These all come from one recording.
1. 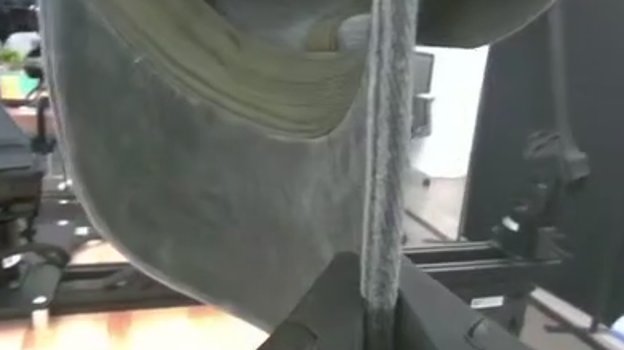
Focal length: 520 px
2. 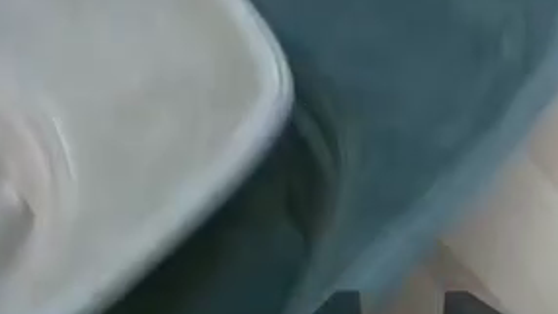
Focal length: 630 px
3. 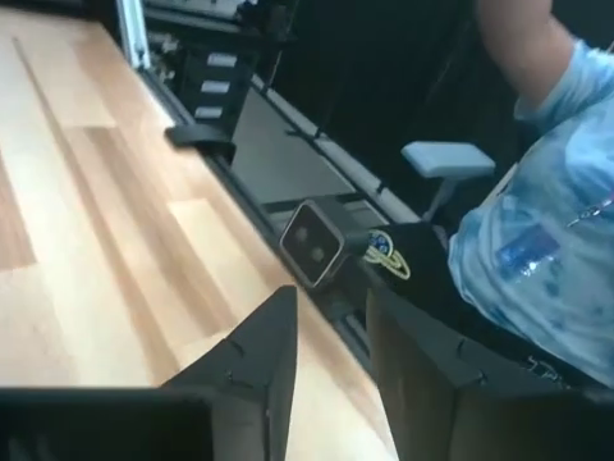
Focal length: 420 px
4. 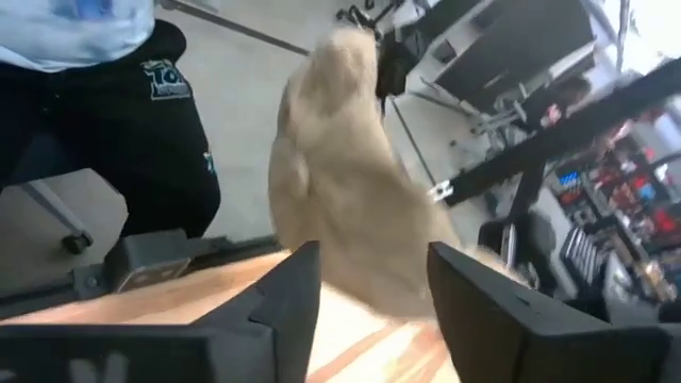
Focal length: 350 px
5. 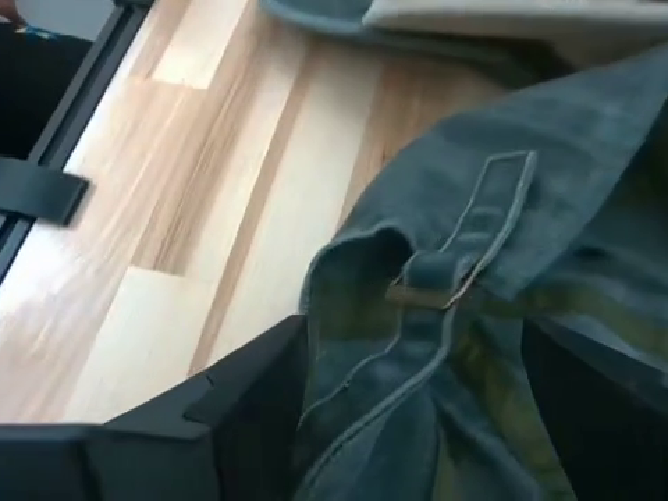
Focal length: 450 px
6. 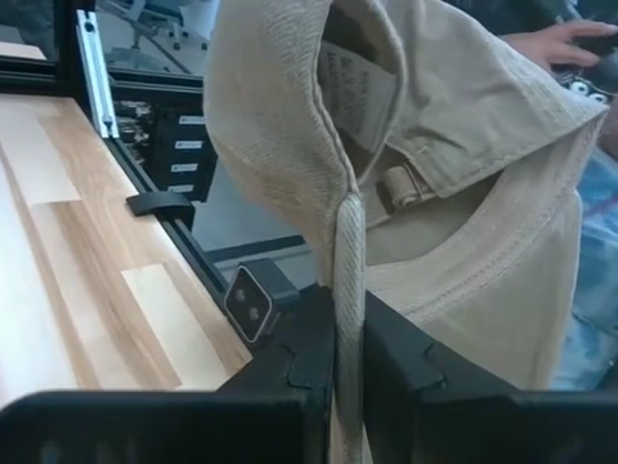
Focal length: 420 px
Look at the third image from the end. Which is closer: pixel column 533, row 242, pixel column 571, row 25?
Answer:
Pixel column 533, row 242 sits closer.
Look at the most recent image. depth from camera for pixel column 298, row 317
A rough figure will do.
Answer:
It's about 3 inches away.
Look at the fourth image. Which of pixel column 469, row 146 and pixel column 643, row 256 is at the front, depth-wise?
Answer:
Should be pixel column 643, row 256.
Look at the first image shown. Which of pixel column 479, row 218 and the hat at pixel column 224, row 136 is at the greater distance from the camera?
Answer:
Pixel column 479, row 218 is farther.
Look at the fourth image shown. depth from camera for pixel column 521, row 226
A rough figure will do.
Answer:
12 inches or so.
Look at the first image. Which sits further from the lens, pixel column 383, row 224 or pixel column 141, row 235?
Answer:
Pixel column 141, row 235 is further.
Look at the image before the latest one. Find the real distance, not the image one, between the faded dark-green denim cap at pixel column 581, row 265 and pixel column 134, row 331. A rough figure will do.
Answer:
That's roughly 8 inches.
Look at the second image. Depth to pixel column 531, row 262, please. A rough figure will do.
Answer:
Roughly 7 inches from the viewpoint.
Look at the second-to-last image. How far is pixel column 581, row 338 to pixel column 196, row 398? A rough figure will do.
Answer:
Around 3 inches.
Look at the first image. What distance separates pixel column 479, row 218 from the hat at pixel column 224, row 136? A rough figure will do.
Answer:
That's roughly 108 inches.
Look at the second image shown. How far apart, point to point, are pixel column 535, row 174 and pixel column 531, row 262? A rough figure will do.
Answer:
My estimate is 1 inch.
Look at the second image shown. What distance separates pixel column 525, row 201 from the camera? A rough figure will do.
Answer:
Depth: 7 inches.
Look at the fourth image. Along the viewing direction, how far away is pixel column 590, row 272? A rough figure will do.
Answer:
Depth: 40 inches.
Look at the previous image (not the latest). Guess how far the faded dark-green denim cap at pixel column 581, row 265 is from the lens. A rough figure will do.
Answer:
About 7 inches.
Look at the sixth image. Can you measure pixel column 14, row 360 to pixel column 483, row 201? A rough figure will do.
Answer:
roughly 10 inches
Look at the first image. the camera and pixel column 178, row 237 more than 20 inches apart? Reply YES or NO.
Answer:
NO.
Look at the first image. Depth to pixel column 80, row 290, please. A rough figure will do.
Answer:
Depth: 20 inches.
